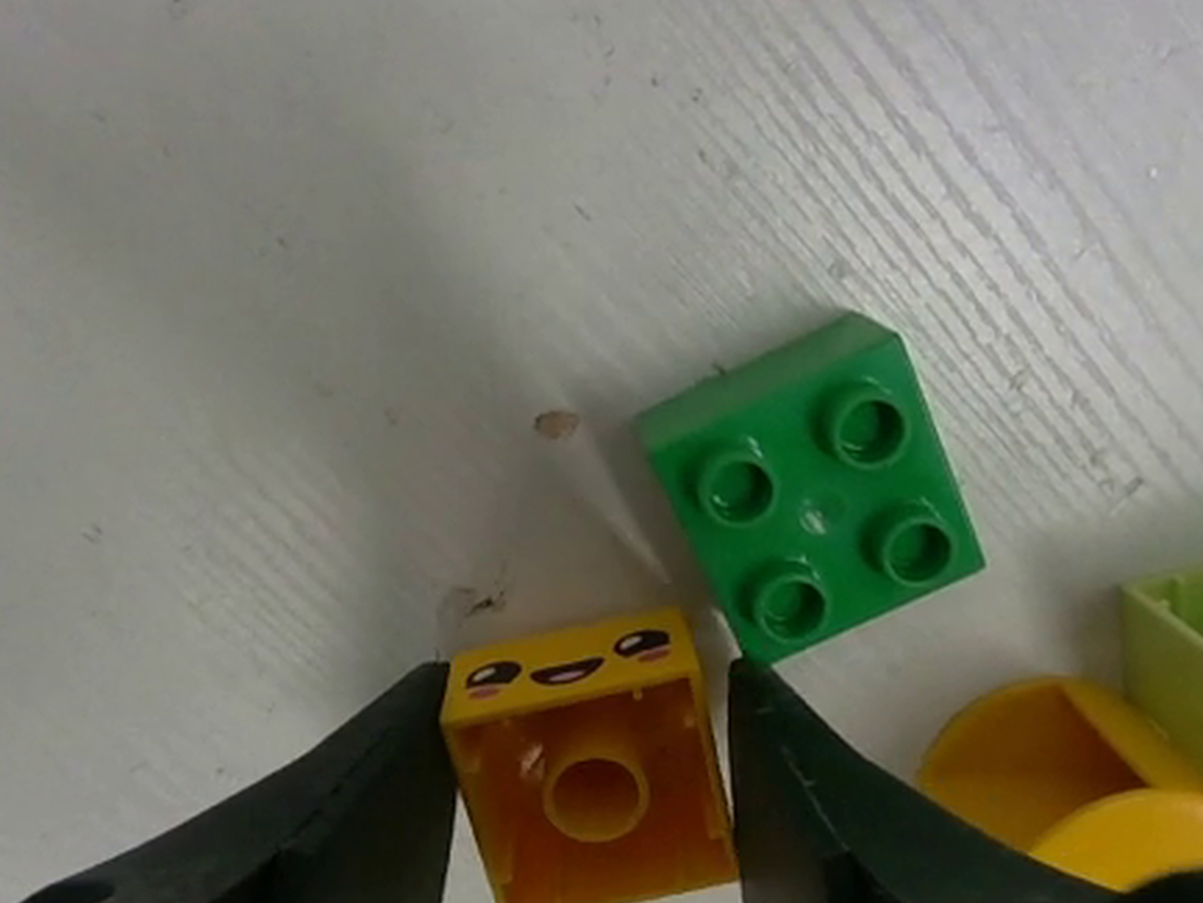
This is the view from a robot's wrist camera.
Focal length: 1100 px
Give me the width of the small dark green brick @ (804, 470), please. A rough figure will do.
3 centimeters
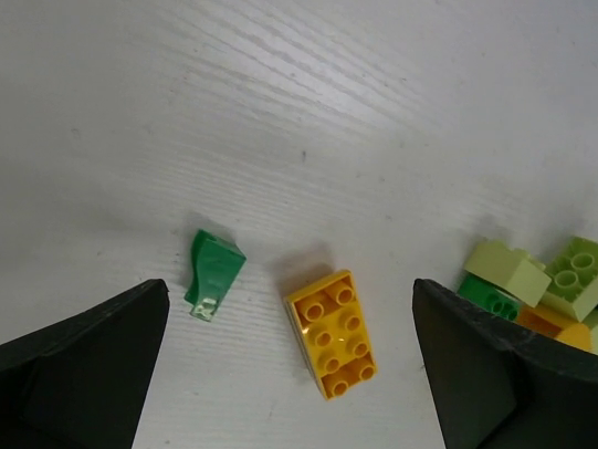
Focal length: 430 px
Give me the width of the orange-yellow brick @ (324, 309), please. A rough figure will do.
3 centimeters
